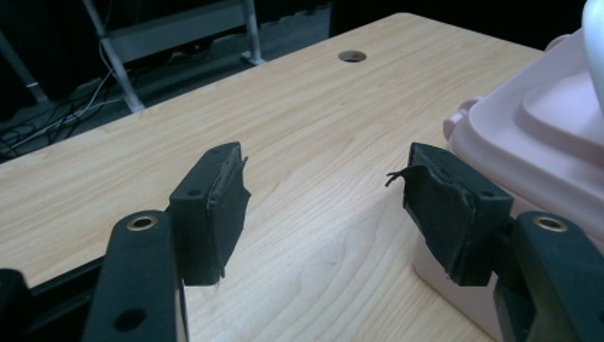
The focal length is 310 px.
Distance from the surface at (86,168) to the surface at (597,158)? Answer in cm. Digits only.
Answer:
44.4
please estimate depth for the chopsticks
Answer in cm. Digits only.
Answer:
Chopsticks not found
Where in the image can you see the box?
Answer:
(532,134)
